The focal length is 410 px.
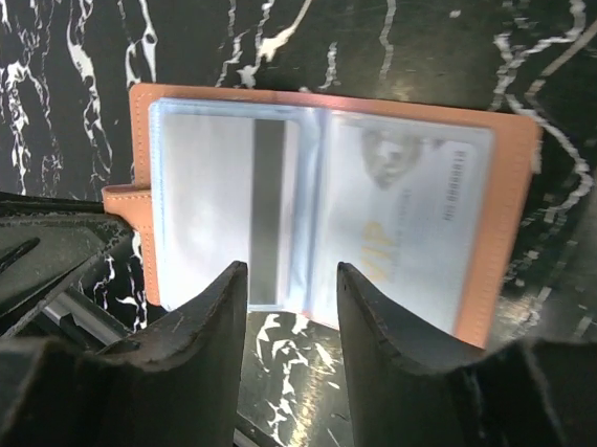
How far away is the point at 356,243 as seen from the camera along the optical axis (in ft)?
0.55

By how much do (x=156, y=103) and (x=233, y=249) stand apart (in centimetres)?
6.8

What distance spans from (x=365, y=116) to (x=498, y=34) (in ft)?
0.17

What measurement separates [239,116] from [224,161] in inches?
0.75

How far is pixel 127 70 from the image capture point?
226 millimetres

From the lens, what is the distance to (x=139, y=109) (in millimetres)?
165

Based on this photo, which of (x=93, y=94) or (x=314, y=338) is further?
(x=93, y=94)

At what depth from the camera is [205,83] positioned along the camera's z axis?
0.653 feet

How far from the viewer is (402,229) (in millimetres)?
157

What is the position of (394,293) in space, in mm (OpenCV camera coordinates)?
(39, 28, 166)

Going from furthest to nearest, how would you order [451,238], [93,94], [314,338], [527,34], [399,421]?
[93,94] > [314,338] > [451,238] > [527,34] > [399,421]

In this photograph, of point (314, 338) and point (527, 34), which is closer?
point (527, 34)

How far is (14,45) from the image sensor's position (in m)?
0.28

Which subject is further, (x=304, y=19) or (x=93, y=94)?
(x=93, y=94)

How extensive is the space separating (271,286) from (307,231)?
0.105 ft

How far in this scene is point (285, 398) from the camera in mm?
229

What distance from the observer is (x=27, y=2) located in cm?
25.7

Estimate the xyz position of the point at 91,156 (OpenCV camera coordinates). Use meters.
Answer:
(-0.134, -0.043, 0.264)

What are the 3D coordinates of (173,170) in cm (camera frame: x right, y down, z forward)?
(-5.1, -2.2, 16.6)

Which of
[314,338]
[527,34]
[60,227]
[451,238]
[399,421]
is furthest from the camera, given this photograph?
[314,338]

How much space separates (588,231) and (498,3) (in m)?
0.08

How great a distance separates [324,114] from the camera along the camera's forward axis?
162 mm

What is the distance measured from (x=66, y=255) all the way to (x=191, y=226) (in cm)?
5.5
